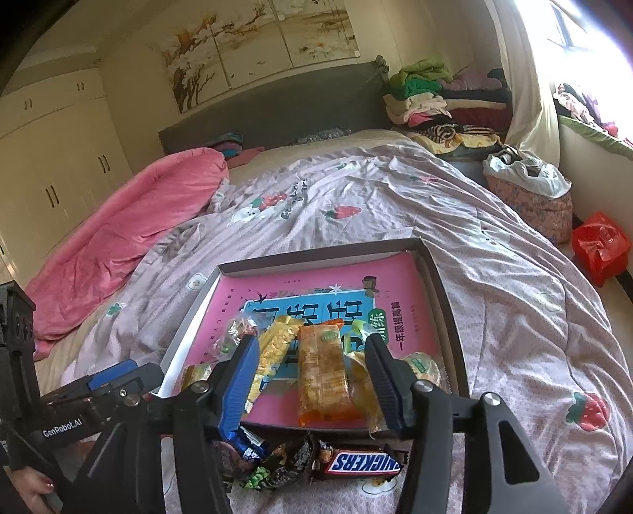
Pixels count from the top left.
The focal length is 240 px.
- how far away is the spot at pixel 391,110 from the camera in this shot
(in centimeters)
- about 145 cm
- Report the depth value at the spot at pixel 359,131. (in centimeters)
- about 164 cm
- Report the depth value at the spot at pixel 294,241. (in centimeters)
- about 44 cm
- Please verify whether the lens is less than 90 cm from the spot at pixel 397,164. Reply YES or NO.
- YES
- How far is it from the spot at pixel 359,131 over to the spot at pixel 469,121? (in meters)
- about 0.86 m
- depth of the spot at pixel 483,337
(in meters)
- about 0.19 m
